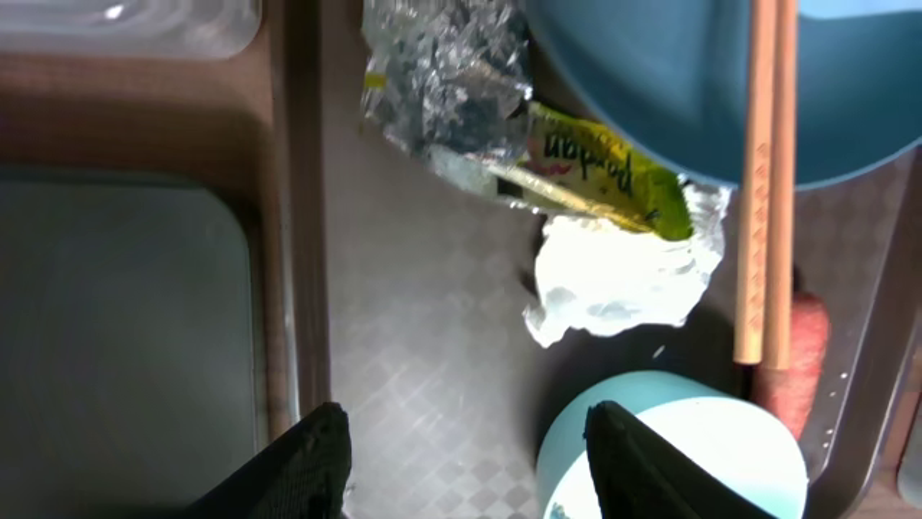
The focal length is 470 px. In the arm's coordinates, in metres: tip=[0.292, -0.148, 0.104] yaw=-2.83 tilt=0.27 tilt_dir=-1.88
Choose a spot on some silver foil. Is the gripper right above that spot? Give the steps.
Silver foil: pixel (447, 95)
Going straight down, the gripper lands at: (422, 278)
Error right in the image ≈ 0.009 m
Error up in the image ≈ 0.073 m
Image right, in the arm's axes = (cos(yaw), sin(yaw)) = (cos(-2.83), sin(-2.83)) = (-0.952, -0.307)
Image up, in the arm's axes = (-sin(yaw), cos(yaw)) = (0.307, -0.952)
Move = error right * image right + error up * image up = 0.009 * (-0.952, -0.307) + 0.073 * (0.307, -0.952) = (0.014, -0.072) m
Goal = tip + move = (0.292, -0.148) + (0.014, -0.072) = (0.306, -0.220) m
Length of the move = sqrt(0.014^2 + (-0.072)^2) = 0.073 m
Lined up (within 0.02 m)? 0.073 >= 0.02, so no
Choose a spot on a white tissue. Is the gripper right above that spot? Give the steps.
White tissue: pixel (623, 280)
Going straight down, the gripper lands at: (422, 278)
Error right in the image ≈ 0.075 m
Error up in the image ≈ 0.005 m
Image right, in the arm's axes = (cos(yaw), sin(yaw)) = (cos(-2.83), sin(-2.83)) = (-0.952, -0.307)
Image up, in the arm's axes = (-sin(yaw), cos(yaw)) = (0.307, -0.952)
Move = error right * image right + error up * image up = 0.075 * (-0.952, -0.307) + 0.005 * (0.307, -0.952) = (-0.070, -0.028) m
Goal = tip + move = (0.292, -0.148) + (-0.070, -0.028) = (0.222, -0.176) m
Length of the move = sqrt((-0.070)^2 + (-0.028)^2) = 0.075 m
Lined up (within 0.02 m)? 0.075 >= 0.02, so no
